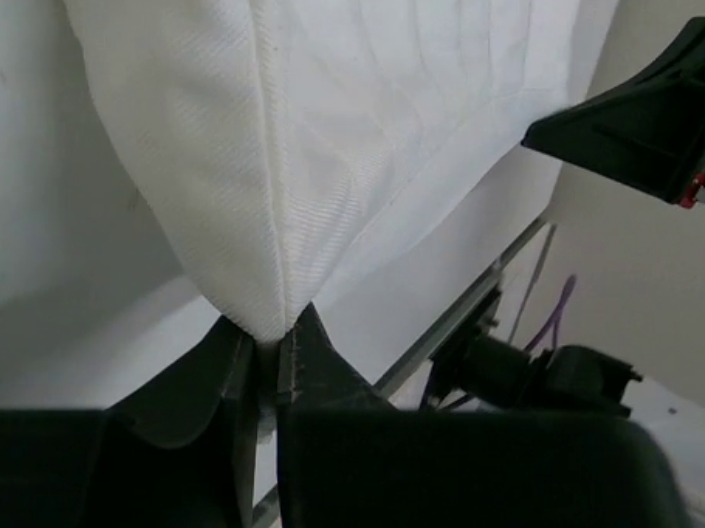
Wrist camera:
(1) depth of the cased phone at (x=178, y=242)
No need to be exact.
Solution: I can't tell, because I don't see any cased phone.
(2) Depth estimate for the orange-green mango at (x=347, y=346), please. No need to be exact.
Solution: The camera can't see the orange-green mango from here.
(3) What's the range from the camera to the point at (x=496, y=316)? No need to be exact.
Solution: Depth: 74 centimeters.
